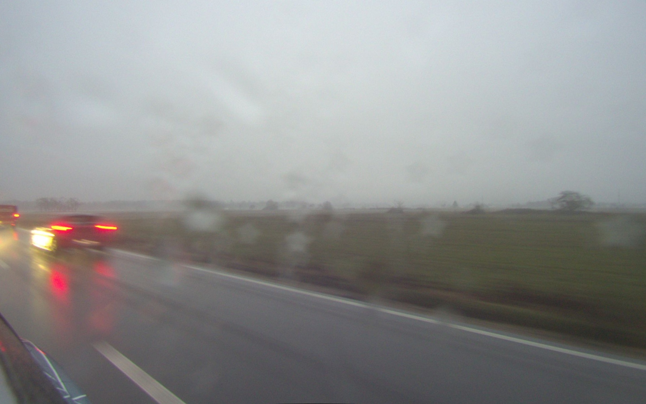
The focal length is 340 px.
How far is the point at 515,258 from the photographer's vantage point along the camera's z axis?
16.2 metres

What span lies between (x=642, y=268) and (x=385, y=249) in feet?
36.4

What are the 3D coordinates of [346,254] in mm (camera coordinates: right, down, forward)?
(1602, 2914, 19006)

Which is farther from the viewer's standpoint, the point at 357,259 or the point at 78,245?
the point at 357,259

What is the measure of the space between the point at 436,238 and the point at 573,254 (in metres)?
11.1

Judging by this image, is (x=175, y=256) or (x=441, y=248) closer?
(x=175, y=256)

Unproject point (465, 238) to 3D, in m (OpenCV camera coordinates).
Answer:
(12.31, 3.07, 28.04)

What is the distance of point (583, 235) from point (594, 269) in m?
21.8

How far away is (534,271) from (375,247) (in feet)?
31.7

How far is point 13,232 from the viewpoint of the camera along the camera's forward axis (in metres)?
25.8

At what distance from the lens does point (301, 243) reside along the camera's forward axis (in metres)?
24.5

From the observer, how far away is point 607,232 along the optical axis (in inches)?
1283

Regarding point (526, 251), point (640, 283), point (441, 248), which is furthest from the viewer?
point (441, 248)

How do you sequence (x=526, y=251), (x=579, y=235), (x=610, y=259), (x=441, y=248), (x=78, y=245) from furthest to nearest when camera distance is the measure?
(x=579, y=235) → (x=441, y=248) → (x=526, y=251) → (x=610, y=259) → (x=78, y=245)

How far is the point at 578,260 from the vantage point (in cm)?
1515

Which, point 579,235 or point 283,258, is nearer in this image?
point 283,258

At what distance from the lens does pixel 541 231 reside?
3603cm

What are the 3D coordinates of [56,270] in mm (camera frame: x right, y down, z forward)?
(-6717, 1726, 8609)

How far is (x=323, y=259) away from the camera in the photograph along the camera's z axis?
1654cm

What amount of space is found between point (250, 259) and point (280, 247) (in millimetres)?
6119

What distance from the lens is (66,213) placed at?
364 inches

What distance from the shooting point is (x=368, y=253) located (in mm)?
18905

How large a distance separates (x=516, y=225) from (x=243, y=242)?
39.8m
